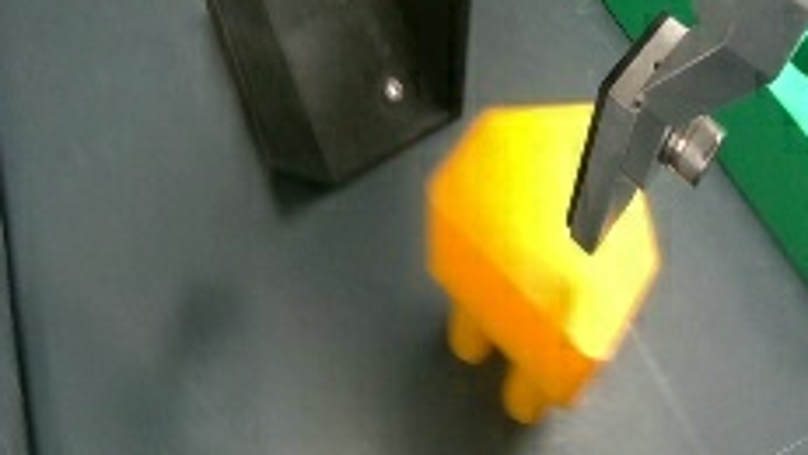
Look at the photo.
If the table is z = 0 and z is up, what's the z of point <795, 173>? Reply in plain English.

Its height is 0.033 metres.

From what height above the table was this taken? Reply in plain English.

The camera is at 0.244 metres.

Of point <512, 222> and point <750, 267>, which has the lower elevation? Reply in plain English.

Point <750, 267> is lower.

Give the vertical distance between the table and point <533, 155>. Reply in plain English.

Its height is 0.101 metres.

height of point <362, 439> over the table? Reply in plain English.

It's 0.000 metres up.

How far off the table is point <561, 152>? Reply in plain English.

It's 0.101 metres up.

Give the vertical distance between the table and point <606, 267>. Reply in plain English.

Its height is 0.100 metres.

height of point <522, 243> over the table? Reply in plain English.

Its height is 0.101 metres.

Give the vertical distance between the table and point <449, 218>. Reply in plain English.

Its height is 0.100 metres.

